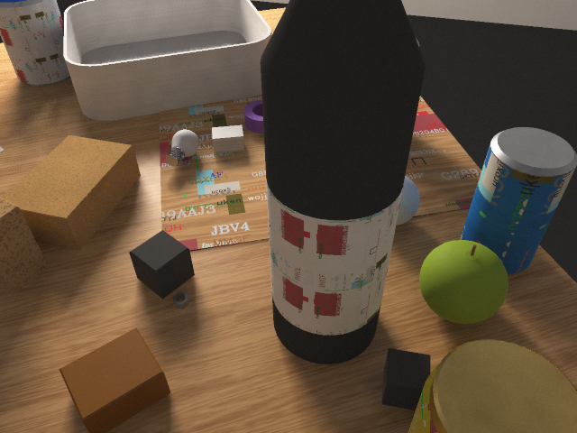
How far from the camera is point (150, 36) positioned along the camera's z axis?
0.846 meters

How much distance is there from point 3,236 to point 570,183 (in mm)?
2074

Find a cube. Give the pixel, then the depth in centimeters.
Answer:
(162, 263), 42.2 centimeters

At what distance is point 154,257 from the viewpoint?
0.427 meters

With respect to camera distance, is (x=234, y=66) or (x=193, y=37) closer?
(x=234, y=66)

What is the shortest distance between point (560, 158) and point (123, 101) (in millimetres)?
515

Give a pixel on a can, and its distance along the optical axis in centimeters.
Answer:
[518,193], 39.2 centimeters

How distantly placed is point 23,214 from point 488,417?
1.398 feet

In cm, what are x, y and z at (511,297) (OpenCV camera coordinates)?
(19.8, 7.1, 43.9)

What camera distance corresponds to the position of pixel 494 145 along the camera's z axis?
40.2 cm

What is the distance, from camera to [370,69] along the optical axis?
0.232 meters

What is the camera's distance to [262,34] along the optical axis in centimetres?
72.9

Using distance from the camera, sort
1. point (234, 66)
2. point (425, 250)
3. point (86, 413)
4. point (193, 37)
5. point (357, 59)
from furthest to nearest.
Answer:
point (193, 37)
point (234, 66)
point (425, 250)
point (86, 413)
point (357, 59)

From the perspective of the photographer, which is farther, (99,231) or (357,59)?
(99,231)

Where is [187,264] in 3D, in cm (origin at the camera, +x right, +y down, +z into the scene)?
(-9.0, 4.3, 44.5)

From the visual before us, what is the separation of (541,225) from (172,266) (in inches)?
12.37

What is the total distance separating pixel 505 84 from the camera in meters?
2.584

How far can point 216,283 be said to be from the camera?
45.3 cm

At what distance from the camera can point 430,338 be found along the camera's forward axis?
1.338ft
